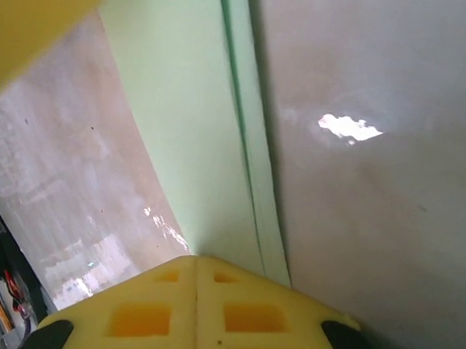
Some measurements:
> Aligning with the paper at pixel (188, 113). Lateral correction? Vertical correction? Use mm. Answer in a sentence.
Slide 3 millimetres to the left and 41 millimetres up.
